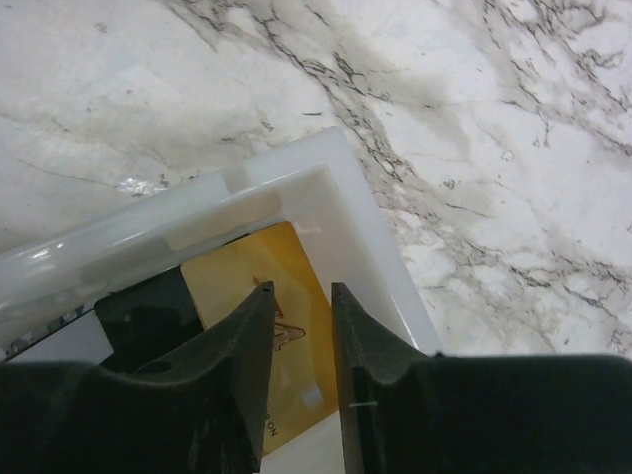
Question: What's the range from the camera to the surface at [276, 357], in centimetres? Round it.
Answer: 17

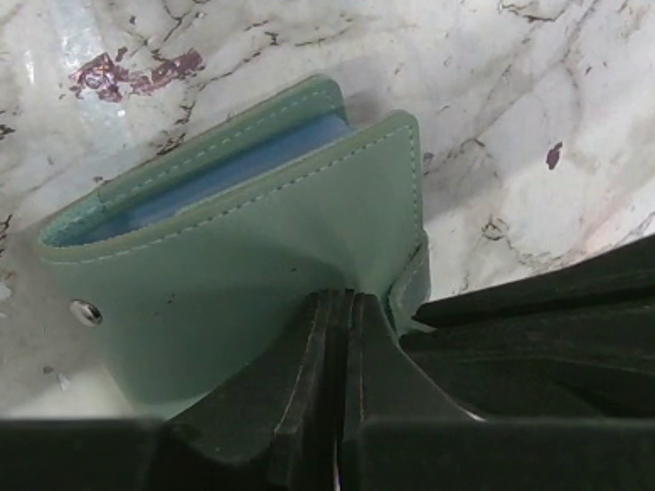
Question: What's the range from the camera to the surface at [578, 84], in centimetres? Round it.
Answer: 21

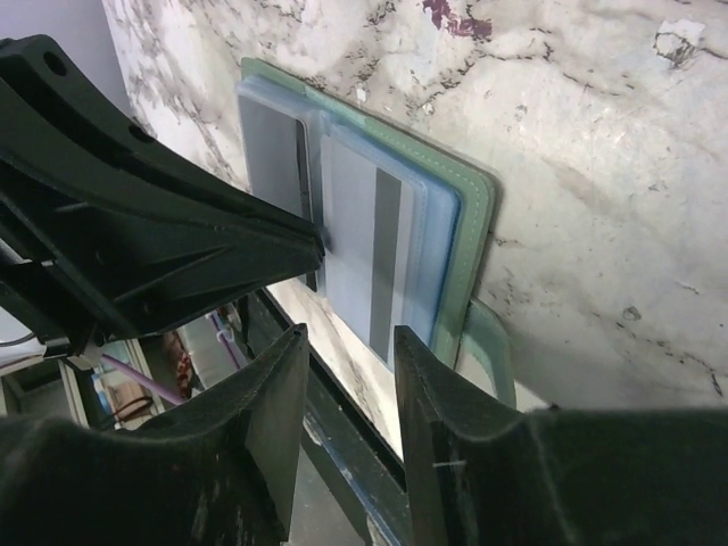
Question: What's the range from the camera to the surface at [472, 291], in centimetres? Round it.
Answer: 15

